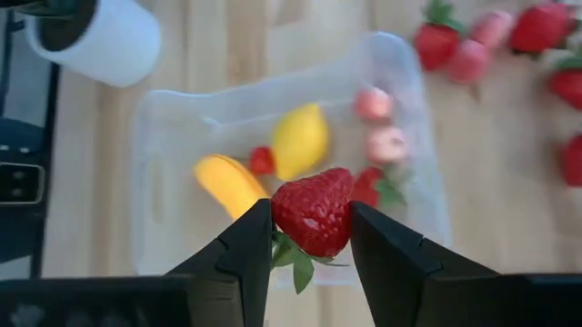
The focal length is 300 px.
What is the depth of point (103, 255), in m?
0.309
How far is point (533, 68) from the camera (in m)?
0.214
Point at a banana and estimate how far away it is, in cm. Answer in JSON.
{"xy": [225, 178], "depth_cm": 24.1}
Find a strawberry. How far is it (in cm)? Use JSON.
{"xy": [437, 37], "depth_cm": 21.2}
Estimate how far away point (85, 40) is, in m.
0.256
